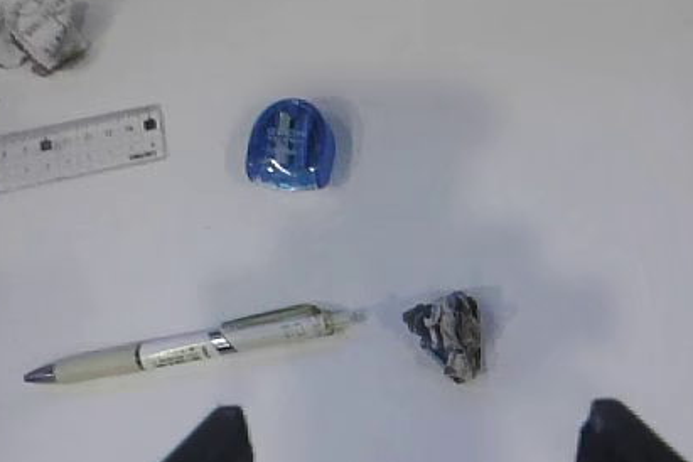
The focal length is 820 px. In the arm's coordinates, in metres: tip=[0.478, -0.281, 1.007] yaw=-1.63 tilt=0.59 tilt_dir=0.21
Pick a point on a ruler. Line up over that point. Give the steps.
Ruler: pixel (118, 140)
Spot straight below the gripper: (494, 391)
Error right in the picture ≈ -0.176 m
Error up in the picture ≈ 0.119 m
Picture right, in the arm's axes = (cos(yaw), sin(yaw)) = (cos(-1.63), sin(-1.63)) = (-0.059, -0.998)
Picture up, in the arm's axes = (-sin(yaw), cos(yaw)) = (0.998, -0.059)
Move = error right * picture right + error up * picture up = -0.176 * (-0.059, -0.998) + 0.119 * (0.998, -0.059) = (0.129, 0.169) m
New position = tip + move = (0.478, -0.281) + (0.129, 0.169) = (0.607, -0.112) m
Distance to move = sqrt(0.129^2 + 0.169^2) = 0.213 m
Lined up to begin with (within 0.02 m)? 0.213 >= 0.02, so no
